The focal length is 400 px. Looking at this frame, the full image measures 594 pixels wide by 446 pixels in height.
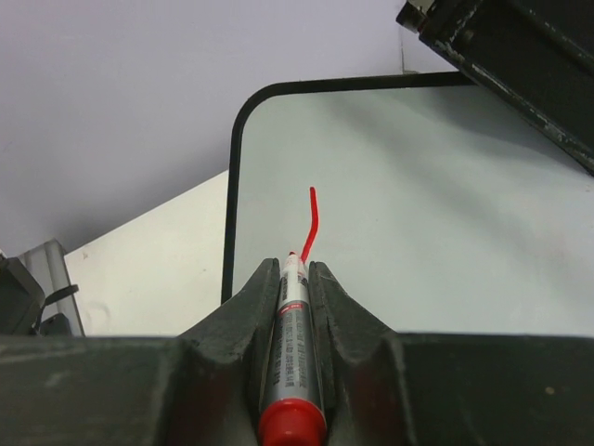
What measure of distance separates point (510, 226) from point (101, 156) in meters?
0.60

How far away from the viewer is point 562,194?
0.16m

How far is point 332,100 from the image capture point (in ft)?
0.62

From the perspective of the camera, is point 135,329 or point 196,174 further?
point 196,174

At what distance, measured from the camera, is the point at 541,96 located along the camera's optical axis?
136 mm

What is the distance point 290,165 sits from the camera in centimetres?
19.5

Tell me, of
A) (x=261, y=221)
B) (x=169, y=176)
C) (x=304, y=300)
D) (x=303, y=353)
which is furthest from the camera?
(x=169, y=176)

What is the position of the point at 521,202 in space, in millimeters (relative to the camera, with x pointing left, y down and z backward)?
(-91, -8, -162)

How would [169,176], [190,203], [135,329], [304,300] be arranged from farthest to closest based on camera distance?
[169,176] > [190,203] > [135,329] > [304,300]

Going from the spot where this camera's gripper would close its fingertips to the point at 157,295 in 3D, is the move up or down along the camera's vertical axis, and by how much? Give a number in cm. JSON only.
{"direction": "down", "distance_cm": 6.6}

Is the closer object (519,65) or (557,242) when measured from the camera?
(519,65)

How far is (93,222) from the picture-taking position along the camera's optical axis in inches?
25.54

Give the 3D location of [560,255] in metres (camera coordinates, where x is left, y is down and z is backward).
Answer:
(-0.103, 0.013, -0.156)

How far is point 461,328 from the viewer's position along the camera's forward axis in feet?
0.54

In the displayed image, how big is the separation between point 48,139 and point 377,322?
2.025 feet

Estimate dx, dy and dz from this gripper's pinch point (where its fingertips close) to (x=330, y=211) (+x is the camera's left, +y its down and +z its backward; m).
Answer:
(-0.017, -0.023, -0.038)

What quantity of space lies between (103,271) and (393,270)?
469 millimetres

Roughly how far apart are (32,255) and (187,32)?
1.329ft

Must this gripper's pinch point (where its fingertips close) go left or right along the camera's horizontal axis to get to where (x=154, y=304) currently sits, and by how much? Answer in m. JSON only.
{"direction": "left", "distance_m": 0.162}

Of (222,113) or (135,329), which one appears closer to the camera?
(135,329)

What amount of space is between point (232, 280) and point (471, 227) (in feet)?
0.38

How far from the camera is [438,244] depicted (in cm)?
17.1

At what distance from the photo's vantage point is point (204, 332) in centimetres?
8.3

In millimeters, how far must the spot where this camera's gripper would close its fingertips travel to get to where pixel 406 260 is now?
54

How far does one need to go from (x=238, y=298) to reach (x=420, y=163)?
109mm

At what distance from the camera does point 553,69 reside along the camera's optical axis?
13.2 cm

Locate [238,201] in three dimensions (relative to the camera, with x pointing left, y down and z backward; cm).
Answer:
(3.0, -1.1, -20.4)
